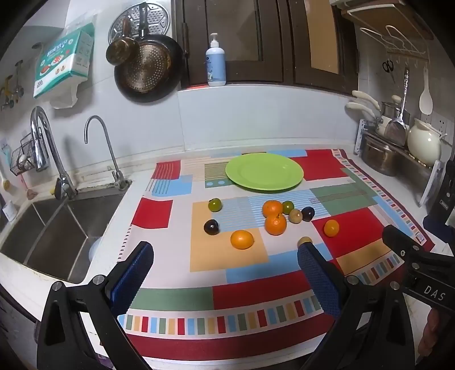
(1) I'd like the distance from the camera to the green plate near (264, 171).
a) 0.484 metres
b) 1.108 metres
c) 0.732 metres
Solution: a)
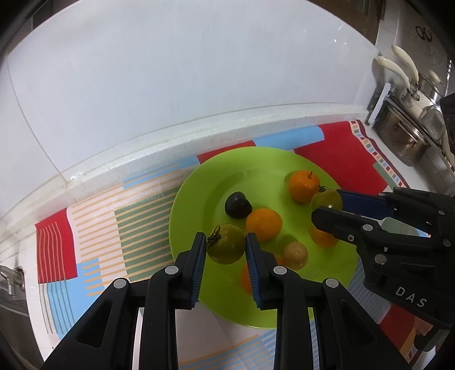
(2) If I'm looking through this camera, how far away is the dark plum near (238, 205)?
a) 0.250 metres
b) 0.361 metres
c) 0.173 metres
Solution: c)
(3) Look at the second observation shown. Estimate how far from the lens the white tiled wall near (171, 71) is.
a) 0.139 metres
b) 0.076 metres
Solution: a)
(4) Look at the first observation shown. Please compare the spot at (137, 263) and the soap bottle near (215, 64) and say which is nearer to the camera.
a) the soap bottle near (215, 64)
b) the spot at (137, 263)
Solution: b)
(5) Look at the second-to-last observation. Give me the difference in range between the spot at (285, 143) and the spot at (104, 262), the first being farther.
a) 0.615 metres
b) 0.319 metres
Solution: b)
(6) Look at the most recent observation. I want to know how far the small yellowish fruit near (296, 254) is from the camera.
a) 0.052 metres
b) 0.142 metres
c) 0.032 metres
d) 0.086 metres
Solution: b)
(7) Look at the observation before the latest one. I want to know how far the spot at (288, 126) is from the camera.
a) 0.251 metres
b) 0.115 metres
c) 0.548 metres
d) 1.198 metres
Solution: c)
